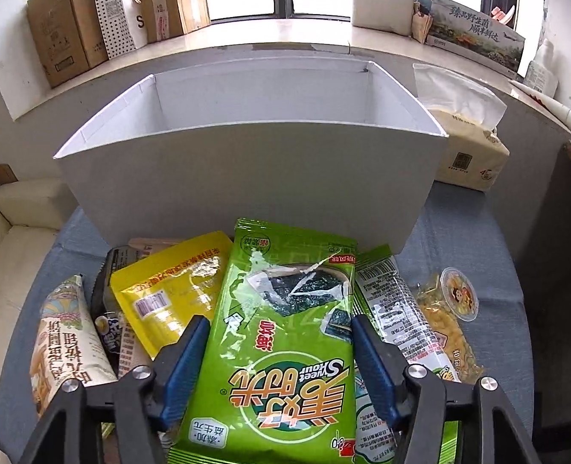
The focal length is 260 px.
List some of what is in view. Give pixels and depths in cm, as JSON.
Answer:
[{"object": "green seaweed snack packet", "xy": [282, 341], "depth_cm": 11.0}, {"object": "long cream-coloured packet", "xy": [65, 341], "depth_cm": 10.8}, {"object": "barcode", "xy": [385, 268], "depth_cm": 16.2}, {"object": "open white box", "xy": [248, 170], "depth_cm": 16.7}, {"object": "yellow pouch", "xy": [173, 294], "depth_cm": 13.9}, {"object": "tissue pack", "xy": [470, 149], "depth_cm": 24.5}]

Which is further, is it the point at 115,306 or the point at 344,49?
the point at 344,49

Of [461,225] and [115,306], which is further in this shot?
[461,225]

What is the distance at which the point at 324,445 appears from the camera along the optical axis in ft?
0.254

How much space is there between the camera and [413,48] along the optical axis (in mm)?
360

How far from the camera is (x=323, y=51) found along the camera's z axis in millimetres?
310

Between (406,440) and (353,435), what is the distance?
0.047 metres

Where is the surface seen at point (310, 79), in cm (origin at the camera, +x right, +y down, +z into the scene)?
(3.3, -19.2, 28.9)

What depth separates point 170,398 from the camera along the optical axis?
0.206 ft

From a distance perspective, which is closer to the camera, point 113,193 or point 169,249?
point 169,249

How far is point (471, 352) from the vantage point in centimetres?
13.9

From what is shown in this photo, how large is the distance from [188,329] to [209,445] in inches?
1.98

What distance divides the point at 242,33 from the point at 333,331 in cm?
54.7

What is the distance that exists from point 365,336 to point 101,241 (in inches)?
11.33

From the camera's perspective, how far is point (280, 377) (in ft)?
0.321

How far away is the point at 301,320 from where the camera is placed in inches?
4.63

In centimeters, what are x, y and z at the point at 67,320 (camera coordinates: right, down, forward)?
(-15.2, 5.8, 12.8)

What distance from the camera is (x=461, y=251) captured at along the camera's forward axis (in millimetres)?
228
